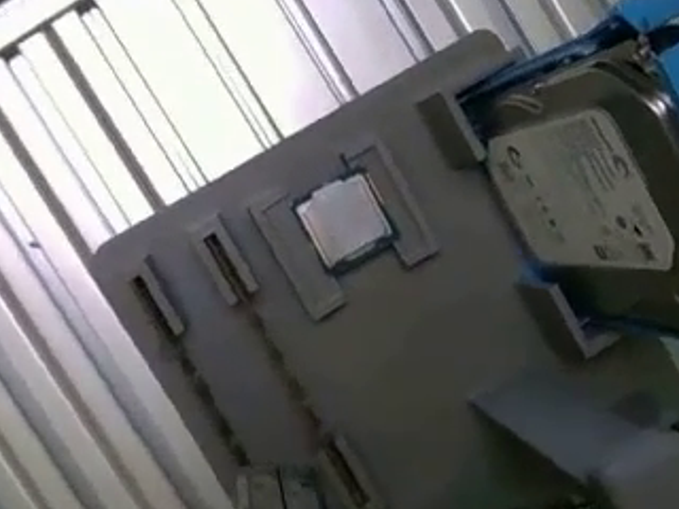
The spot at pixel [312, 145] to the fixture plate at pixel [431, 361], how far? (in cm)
11.1
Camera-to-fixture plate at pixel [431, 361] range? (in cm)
38.6
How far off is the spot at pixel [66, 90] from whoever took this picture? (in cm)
36.4
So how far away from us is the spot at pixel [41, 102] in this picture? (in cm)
36.2
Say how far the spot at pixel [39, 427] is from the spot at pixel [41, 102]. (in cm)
14.8
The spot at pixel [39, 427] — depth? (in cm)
36.8
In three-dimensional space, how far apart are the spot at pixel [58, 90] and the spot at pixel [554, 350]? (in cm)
25.3
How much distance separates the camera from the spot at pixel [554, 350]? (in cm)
39.5
